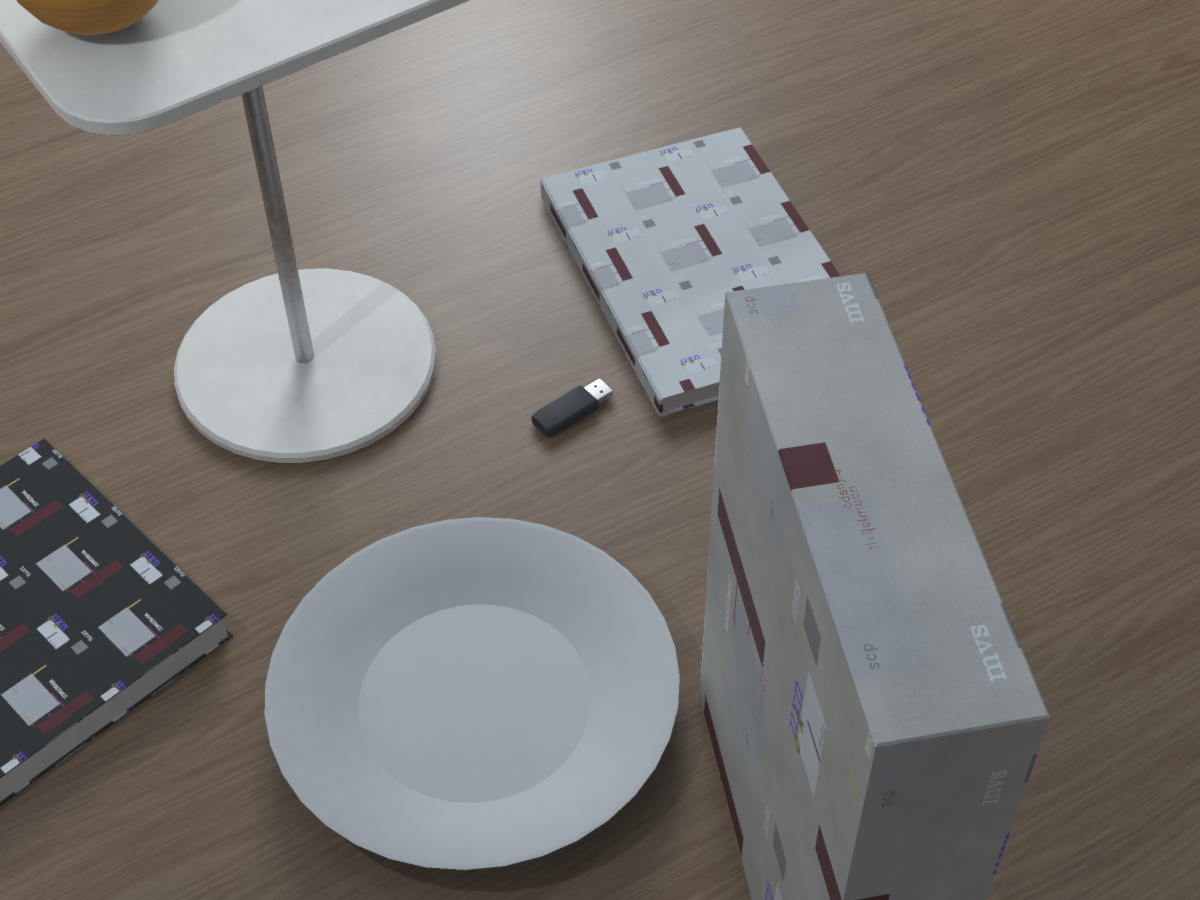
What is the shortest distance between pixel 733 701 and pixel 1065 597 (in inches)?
8.96

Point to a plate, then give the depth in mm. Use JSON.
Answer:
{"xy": [472, 693], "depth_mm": 857}

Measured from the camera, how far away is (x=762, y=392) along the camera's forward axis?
613mm

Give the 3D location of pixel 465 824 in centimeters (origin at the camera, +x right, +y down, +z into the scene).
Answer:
(-6.2, 17.2, 80.4)

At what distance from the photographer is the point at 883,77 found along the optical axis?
46.14 inches

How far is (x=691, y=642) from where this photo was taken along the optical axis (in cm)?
88.0

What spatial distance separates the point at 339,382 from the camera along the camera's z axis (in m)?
0.986

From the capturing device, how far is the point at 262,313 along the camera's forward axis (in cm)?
102.2

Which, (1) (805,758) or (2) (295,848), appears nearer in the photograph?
(1) (805,758)

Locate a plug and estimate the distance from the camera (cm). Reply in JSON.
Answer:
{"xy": [571, 408], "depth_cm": 97.1}

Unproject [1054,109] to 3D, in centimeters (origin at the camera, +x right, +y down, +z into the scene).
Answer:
(29.8, -22.3, 114.9)

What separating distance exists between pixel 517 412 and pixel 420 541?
0.116 m

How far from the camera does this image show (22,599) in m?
0.876

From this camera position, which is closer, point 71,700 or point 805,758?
point 805,758

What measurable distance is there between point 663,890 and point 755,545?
0.212 meters

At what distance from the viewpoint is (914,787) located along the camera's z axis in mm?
545

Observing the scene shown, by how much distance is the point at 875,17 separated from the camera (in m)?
1.215

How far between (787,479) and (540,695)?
30.3cm

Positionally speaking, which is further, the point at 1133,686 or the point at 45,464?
the point at 45,464
